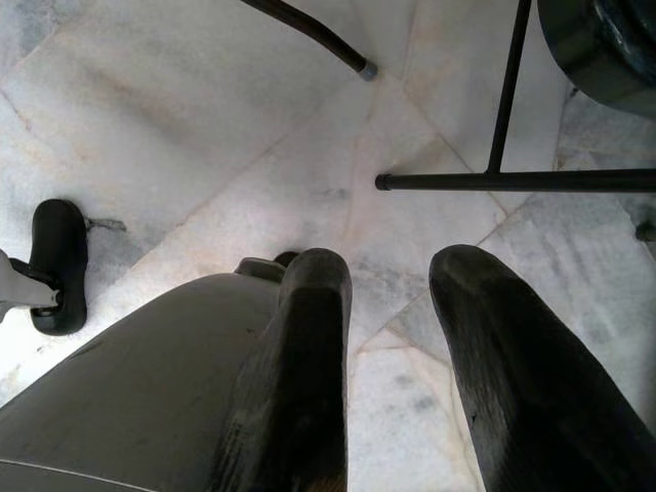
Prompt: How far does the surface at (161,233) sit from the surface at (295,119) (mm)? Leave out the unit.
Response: 258

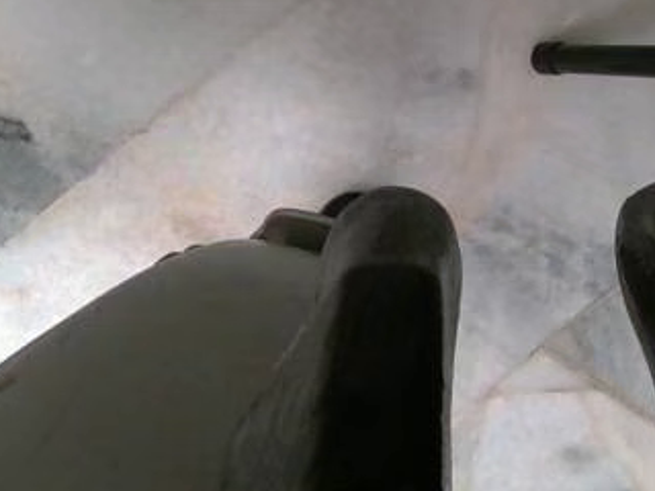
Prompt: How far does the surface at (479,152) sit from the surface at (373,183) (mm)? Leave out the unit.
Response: 84

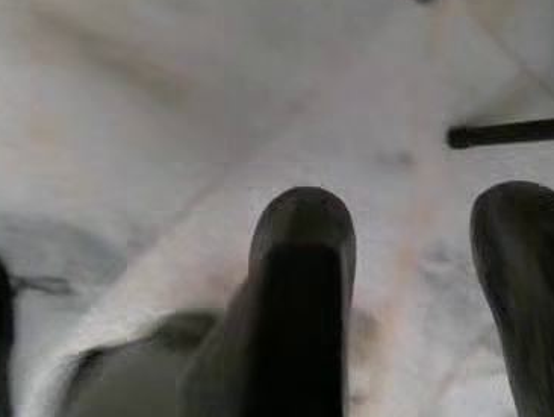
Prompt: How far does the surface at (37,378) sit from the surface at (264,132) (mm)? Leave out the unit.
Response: 338

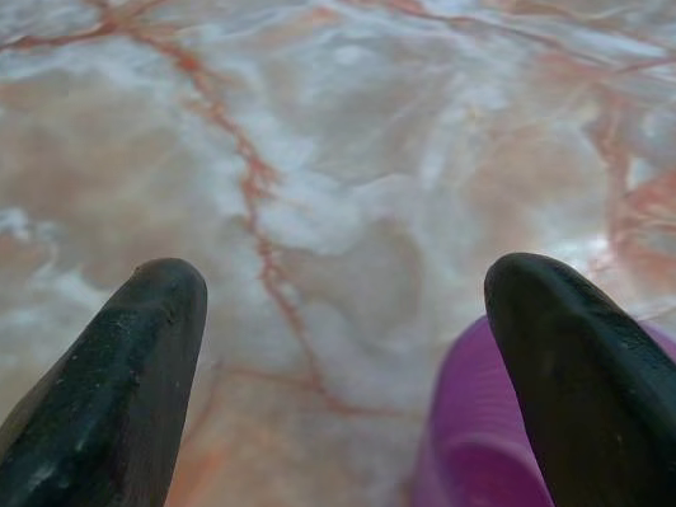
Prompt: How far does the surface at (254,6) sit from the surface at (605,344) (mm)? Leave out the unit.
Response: 402

